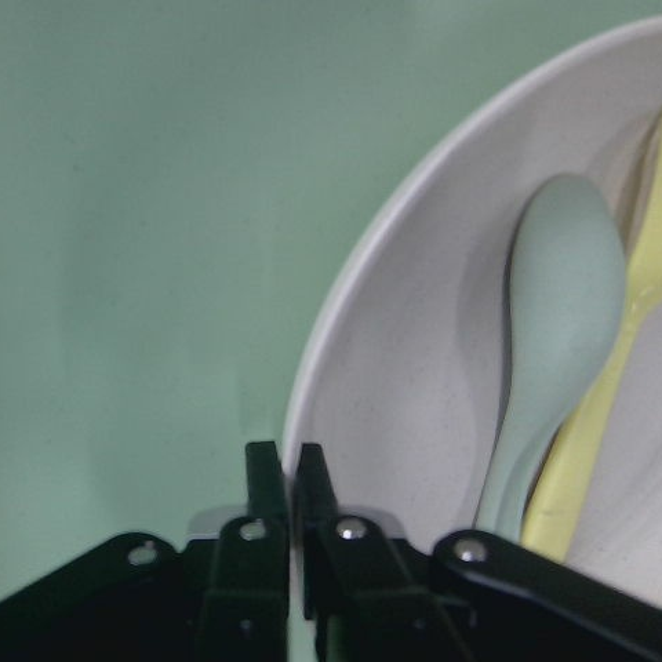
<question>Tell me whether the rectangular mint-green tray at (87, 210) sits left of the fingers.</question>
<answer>Yes.</answer>
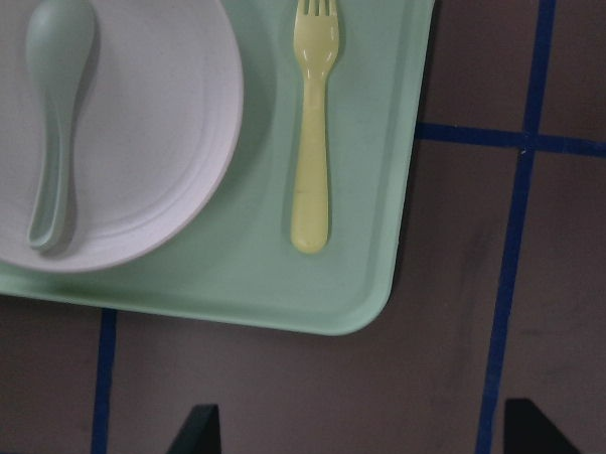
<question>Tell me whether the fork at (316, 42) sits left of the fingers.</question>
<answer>Yes.</answer>
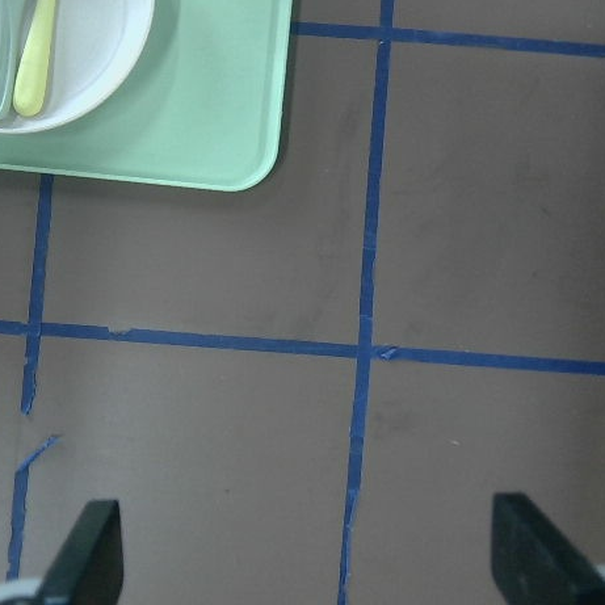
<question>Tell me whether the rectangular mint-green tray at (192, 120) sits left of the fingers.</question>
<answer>Yes.</answer>
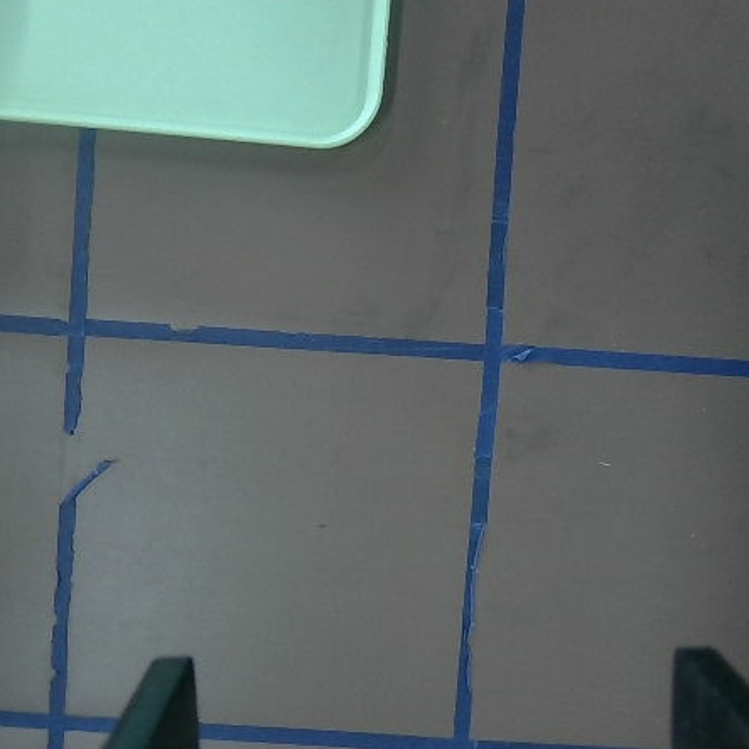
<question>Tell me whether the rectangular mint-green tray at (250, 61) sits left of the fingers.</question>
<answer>Yes.</answer>
